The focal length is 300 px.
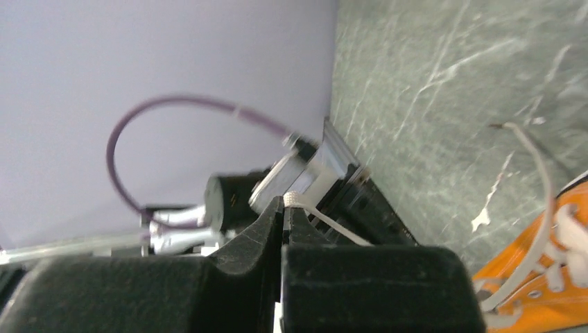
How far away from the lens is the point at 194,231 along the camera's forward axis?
1.392 ft

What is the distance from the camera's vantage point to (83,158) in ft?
2.392

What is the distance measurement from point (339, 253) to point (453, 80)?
388mm

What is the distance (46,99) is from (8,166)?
21.4 cm

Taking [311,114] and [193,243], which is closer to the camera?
[193,243]

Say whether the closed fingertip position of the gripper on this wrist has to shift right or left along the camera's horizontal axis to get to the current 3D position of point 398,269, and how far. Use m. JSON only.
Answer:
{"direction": "right", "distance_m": 0.017}

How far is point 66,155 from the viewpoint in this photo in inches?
28.16

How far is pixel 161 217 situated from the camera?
1.516 ft

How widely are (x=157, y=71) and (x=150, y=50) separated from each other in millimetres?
44

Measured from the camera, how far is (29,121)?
65.3cm

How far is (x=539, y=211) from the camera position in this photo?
27.6cm

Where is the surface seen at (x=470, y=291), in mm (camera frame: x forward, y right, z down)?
(32, 18, 13)

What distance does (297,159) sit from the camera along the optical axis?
0.753 feet

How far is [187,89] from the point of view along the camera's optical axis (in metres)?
0.691

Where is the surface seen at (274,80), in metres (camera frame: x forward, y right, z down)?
(0.727, -0.061, -0.205)

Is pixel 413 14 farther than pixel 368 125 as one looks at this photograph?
No

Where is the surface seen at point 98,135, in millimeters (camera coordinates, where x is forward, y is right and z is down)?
(704, -475, -69)

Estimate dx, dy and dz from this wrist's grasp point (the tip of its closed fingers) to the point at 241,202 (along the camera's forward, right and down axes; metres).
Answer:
(0.121, -0.046, 0.015)

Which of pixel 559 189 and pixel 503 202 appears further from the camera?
pixel 503 202

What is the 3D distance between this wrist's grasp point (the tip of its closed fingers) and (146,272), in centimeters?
11.7

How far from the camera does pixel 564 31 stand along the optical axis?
0.238 meters

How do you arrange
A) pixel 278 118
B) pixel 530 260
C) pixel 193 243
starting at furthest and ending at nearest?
pixel 278 118
pixel 193 243
pixel 530 260

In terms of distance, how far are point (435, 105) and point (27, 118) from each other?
814 millimetres

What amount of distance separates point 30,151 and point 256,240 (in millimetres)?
862

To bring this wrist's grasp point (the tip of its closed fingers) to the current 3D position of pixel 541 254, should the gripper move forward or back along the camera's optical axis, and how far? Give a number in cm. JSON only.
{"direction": "forward", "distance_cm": 7.4}

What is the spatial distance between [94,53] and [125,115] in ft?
0.464

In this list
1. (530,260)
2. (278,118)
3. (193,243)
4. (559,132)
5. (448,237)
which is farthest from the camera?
(278,118)
